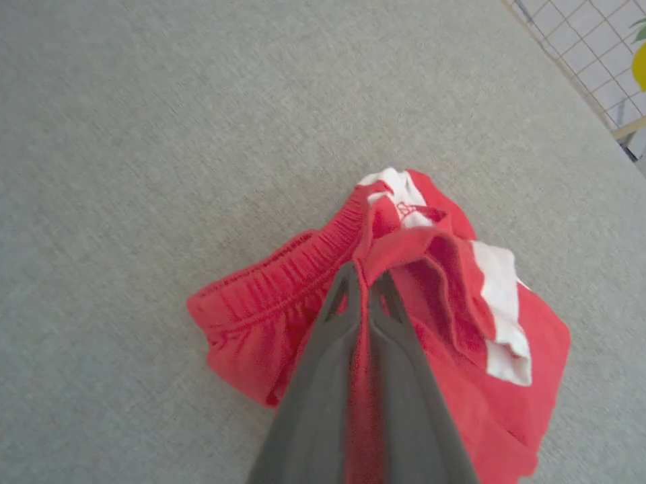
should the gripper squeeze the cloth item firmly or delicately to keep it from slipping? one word Firmly
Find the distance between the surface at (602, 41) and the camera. 54.8 cm
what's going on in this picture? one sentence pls A gripper is over a crumpled red garment with white patches, with a fold of the fabric between its grey fingers, on a plain grey surface.
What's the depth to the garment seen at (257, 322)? 13.0 cm
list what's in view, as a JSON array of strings ["red and white garment", "grey gripper fingers", "grey surface", "white grid-patterned panel", "yellow round shape with green leaf-like shape"]
